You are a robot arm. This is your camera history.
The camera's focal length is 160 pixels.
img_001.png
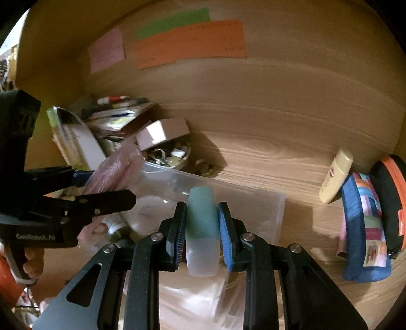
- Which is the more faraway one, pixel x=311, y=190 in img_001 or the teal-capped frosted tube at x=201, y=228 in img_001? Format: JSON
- {"result": "pixel x=311, y=190 in img_001"}
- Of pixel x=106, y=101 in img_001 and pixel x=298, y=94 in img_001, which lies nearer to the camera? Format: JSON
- {"result": "pixel x=298, y=94 in img_001"}
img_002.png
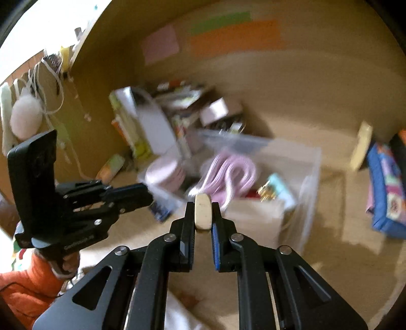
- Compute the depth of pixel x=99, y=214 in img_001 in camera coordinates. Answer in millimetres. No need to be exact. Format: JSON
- {"result_mm": 100}
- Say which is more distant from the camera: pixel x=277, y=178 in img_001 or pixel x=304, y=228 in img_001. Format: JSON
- {"result": "pixel x=277, y=178 in img_001"}
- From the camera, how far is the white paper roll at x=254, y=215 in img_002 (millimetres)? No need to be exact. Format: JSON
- {"result_mm": 160}
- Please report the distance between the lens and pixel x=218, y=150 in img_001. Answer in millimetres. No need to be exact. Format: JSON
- {"result_mm": 306}
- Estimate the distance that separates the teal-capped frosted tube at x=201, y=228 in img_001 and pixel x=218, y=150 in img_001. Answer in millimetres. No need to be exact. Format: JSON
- {"result_mm": 219}
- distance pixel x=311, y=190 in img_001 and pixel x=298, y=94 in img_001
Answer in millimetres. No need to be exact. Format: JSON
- {"result_mm": 177}
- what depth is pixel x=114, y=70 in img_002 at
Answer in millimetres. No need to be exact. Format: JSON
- {"result_mm": 387}
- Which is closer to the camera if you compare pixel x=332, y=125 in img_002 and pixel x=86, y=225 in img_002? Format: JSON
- {"result": "pixel x=86, y=225 in img_002"}
